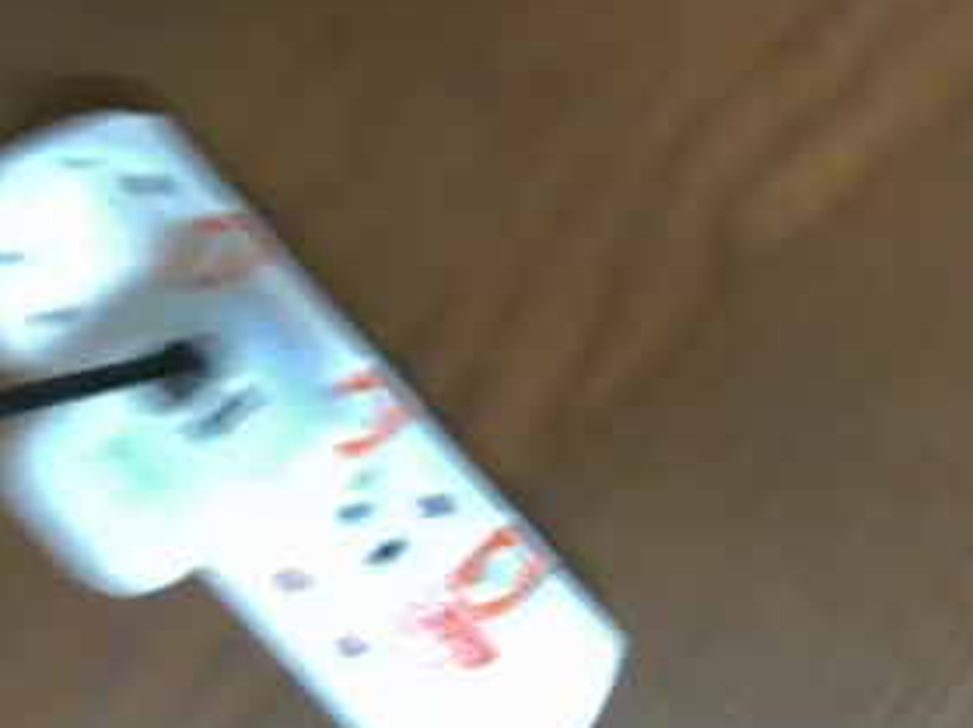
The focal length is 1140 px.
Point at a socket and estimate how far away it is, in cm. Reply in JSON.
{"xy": [285, 484], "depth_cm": 27.9}
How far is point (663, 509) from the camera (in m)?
0.323
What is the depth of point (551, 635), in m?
0.291
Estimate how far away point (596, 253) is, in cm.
32.5
